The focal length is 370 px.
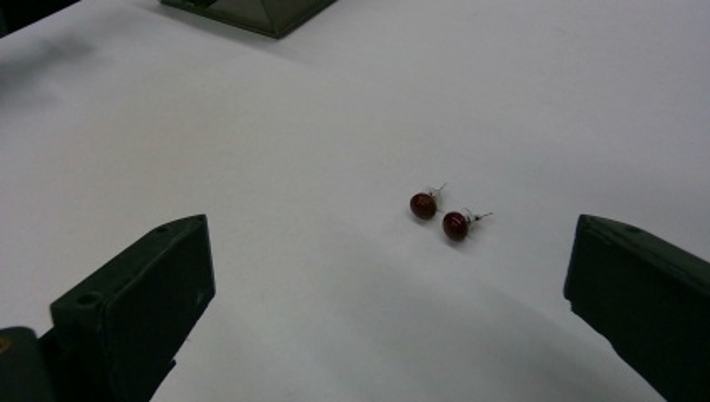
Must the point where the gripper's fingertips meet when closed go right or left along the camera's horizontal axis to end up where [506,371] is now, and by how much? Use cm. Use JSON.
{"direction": "right", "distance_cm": 3.8}

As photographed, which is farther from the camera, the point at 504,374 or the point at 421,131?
the point at 421,131

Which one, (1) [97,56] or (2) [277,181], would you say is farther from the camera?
(1) [97,56]

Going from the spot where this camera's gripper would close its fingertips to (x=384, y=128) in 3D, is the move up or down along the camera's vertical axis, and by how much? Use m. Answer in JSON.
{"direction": "up", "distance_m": 0.045}

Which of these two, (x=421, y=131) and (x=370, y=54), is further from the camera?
(x=370, y=54)

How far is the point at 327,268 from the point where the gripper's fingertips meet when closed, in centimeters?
4.6

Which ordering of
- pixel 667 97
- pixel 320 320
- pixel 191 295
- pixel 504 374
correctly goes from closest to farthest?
pixel 191 295, pixel 504 374, pixel 320 320, pixel 667 97

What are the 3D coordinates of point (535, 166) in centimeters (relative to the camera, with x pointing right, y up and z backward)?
(7.8, 1.5, -15.7)

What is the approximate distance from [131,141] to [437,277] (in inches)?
8.73

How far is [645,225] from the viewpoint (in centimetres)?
13.0

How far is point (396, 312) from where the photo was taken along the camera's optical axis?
0.427 feet

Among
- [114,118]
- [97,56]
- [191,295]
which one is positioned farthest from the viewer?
[97,56]

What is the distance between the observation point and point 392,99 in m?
0.21

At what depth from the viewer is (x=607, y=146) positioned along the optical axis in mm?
155

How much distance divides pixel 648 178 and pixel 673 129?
0.03 m

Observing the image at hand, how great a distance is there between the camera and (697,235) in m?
0.12

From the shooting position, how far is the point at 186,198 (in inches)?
7.64

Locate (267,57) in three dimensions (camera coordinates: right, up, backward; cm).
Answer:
(-6.6, 10.8, -27.5)

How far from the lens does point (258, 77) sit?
259 mm

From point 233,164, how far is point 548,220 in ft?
0.52

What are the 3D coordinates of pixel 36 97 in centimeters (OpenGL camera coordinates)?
(-29.0, 9.4, -33.0)

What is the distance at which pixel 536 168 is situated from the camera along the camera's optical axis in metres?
0.16

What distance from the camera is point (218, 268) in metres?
0.16

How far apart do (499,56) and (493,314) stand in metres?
0.16

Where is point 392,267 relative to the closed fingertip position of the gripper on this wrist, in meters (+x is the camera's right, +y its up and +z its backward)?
(0.006, -0.019, -0.029)

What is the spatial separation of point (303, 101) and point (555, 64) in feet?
0.47

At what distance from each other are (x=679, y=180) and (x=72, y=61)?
49.0 centimetres
